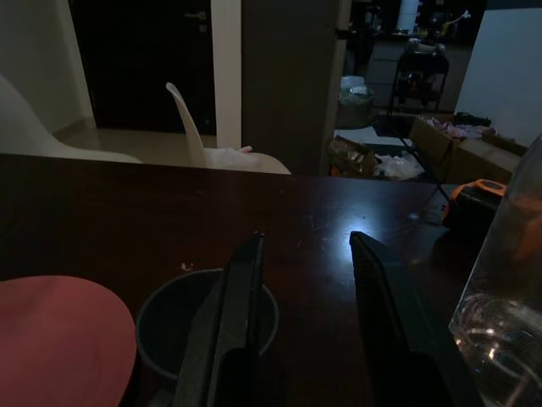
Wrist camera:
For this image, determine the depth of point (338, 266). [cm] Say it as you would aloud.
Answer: Thirty-seven centimetres
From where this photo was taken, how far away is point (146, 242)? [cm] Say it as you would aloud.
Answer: Forty centimetres
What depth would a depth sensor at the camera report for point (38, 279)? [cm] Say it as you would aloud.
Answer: Thirty-three centimetres
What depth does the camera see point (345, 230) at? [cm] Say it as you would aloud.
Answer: Forty-four centimetres
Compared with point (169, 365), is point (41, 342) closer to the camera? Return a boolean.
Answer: False
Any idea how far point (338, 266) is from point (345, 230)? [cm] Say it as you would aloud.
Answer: Eight centimetres
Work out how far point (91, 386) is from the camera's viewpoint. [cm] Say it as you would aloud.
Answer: Twenty-four centimetres
